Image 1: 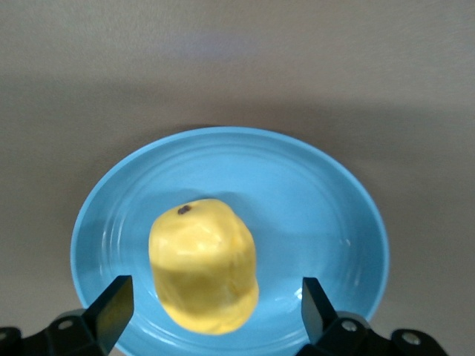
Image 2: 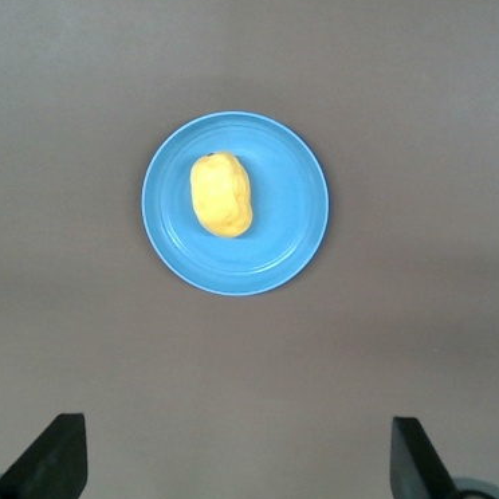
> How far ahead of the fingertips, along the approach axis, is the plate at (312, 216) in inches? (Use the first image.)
approximately 0.9 inches
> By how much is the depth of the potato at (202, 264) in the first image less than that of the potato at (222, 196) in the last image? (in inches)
14.8 inches
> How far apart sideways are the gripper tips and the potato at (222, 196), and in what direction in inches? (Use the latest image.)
1.7 inches to the left
